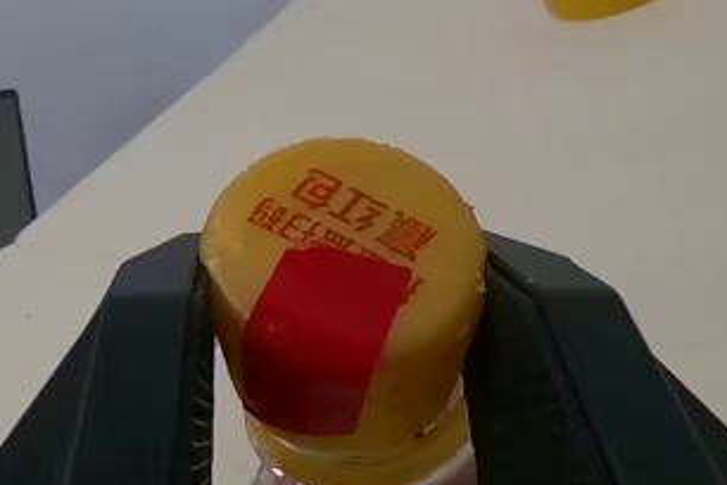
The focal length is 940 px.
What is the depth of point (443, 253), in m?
0.085
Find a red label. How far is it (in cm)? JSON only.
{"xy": [329, 303], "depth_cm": 8.2}
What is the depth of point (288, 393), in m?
0.084
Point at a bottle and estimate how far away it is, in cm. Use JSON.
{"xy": [338, 248], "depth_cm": 8.6}
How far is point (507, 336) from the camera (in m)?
0.082
